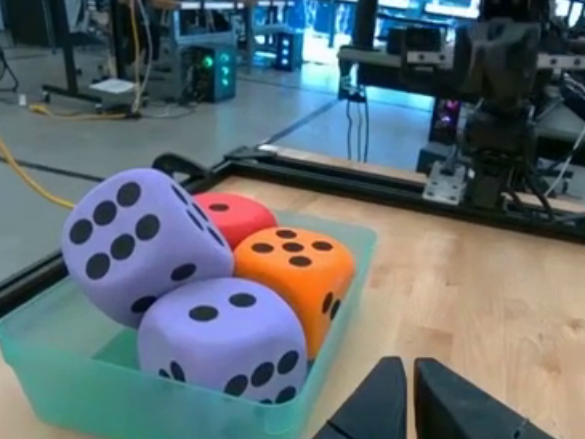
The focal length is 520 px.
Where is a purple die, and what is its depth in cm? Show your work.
Location: (143, 244)
Opposite edges: (105, 179), (166, 292)
Apparent size = sqrt((166 - 105)^2 + (292 - 179)^2) = 128 px
Actual size: about 8.1 cm
Depth = focal length * actual size / apparent size = 520 * 8.1 / 128 = 32.9 cm
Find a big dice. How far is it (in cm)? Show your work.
Location: (294, 260)
Opposite edges: (264, 231), (336, 311)
Apparent size = sqrt((336 - 264)^2 + (311 - 231)^2) = 108 px
Actual size: about 8.6 cm
Depth = focal length * actual size / apparent size = 520 * 8.6 / 108 = 41.4 cm
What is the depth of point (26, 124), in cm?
335.6
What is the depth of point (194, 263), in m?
0.33
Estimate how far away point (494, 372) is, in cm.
43.5
